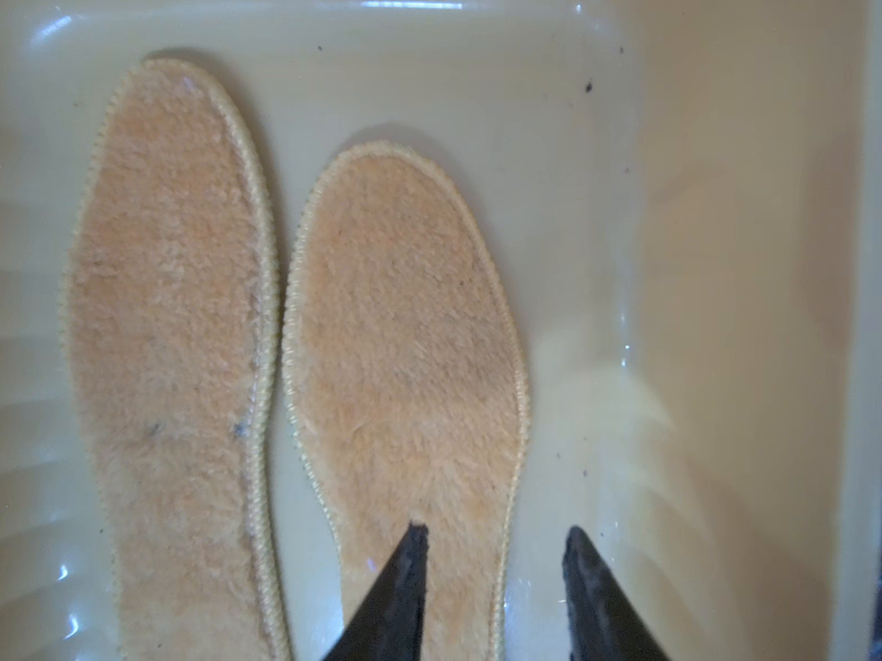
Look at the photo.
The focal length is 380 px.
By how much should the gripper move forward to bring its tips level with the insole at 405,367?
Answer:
approx. 4.8 centimetres
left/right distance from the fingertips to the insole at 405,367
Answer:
3.1 centimetres left
